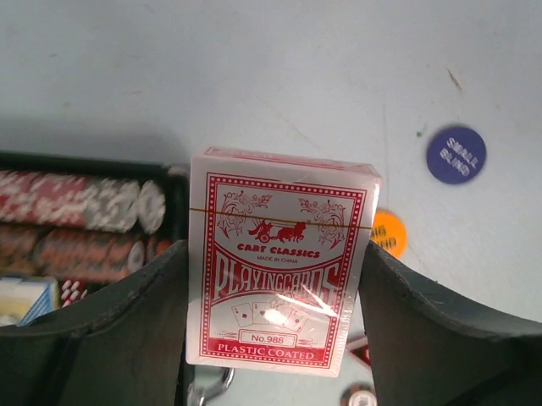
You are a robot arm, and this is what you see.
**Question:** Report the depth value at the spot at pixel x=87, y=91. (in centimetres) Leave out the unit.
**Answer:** 30.4

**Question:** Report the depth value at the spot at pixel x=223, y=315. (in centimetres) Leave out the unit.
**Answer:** 13.9

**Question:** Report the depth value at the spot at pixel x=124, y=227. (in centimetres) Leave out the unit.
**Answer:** 28.0

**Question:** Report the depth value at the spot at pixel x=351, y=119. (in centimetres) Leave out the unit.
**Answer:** 29.5

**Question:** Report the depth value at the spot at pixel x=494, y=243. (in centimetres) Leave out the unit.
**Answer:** 30.4

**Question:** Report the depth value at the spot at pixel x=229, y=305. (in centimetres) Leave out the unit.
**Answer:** 13.8

